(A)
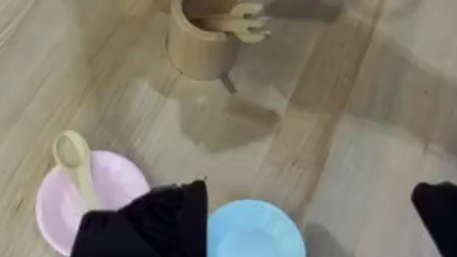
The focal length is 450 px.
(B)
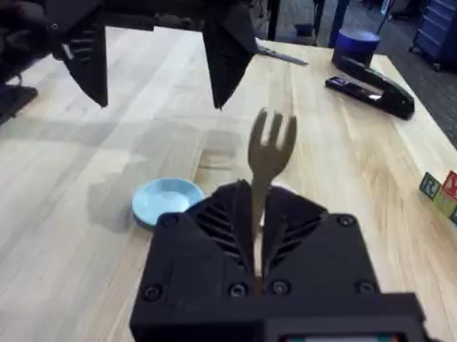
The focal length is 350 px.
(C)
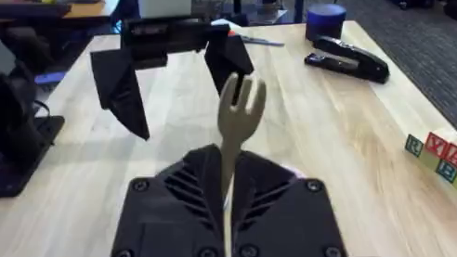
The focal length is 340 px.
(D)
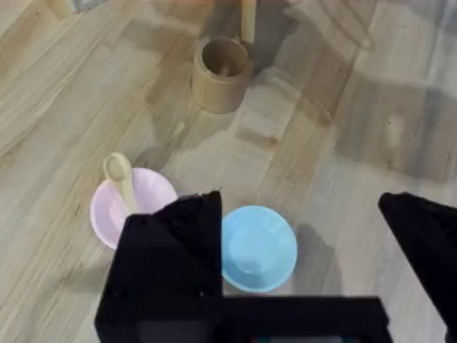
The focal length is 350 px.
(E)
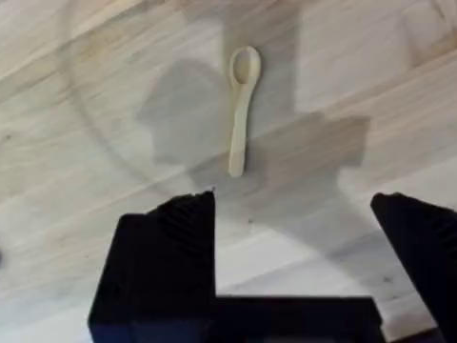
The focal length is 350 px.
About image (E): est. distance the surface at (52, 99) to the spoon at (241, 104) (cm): 16.1
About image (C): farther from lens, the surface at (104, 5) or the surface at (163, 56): surface at (104, 5)
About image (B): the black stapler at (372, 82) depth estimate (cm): 64.7
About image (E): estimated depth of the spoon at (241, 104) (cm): 29.4
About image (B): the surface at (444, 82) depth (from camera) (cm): 323.7
